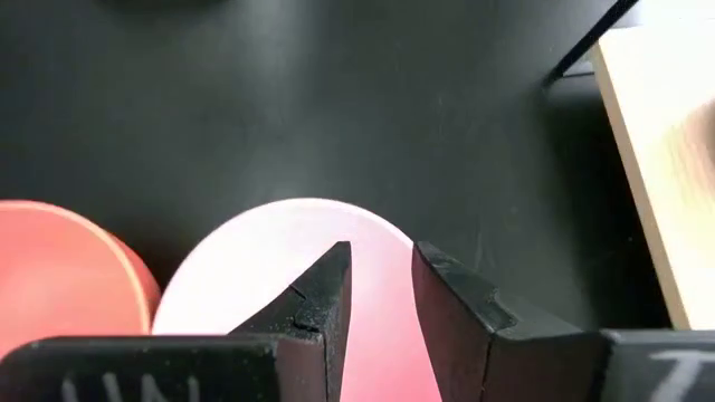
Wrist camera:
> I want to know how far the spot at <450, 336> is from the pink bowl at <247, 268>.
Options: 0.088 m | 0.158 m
0.158 m
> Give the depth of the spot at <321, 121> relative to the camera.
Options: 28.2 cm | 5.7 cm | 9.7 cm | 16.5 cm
28.2 cm
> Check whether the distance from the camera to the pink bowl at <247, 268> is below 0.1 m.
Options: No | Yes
No
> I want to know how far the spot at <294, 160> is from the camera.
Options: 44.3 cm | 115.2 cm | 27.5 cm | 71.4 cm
27.5 cm
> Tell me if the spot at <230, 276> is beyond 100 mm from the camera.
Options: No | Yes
Yes
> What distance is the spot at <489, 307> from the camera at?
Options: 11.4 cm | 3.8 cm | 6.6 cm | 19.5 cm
6.6 cm
